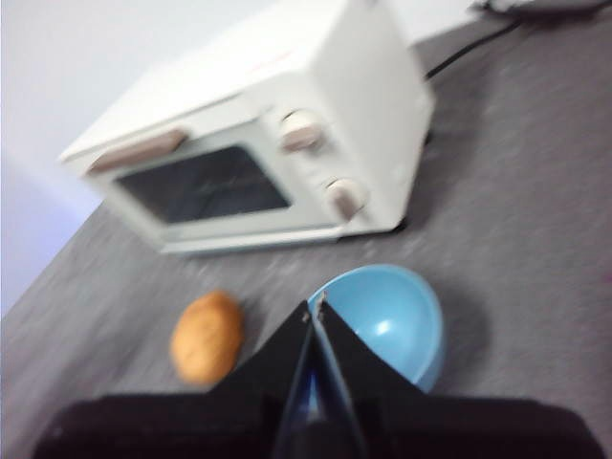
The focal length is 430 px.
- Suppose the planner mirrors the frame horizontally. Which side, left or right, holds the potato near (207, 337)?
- right
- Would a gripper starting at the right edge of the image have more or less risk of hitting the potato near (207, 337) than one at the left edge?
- less
